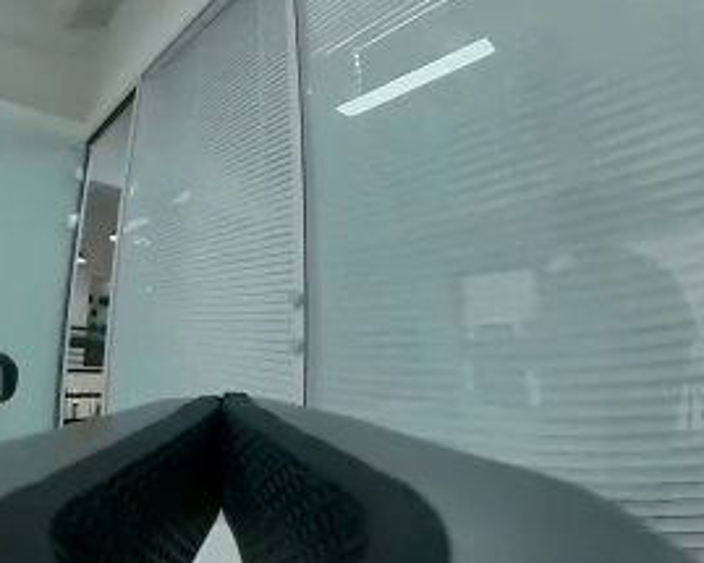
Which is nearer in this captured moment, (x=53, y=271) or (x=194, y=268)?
(x=194, y=268)

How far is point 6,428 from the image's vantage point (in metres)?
1.675

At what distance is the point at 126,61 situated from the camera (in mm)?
1741

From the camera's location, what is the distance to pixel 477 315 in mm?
647

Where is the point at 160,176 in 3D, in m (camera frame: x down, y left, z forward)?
(-0.389, 0.715, 1.338)

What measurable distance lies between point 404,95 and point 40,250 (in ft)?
7.458

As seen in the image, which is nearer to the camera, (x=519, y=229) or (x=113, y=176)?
(x=519, y=229)

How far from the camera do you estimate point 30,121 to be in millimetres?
1801

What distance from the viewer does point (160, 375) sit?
118.1 cm

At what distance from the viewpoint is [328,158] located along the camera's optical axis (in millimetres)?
849

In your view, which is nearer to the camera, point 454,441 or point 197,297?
point 454,441

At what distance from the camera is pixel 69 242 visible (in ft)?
6.653

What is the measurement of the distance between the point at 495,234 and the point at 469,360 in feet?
0.644

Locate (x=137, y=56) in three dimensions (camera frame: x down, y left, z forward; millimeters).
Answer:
(-1184, 1085, 1637)

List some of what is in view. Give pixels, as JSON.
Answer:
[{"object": "glass wall", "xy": [645, 312]}]

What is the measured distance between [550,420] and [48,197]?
2.610 m

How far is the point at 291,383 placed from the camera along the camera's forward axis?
84.1 centimetres

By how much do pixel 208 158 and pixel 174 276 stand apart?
404 mm
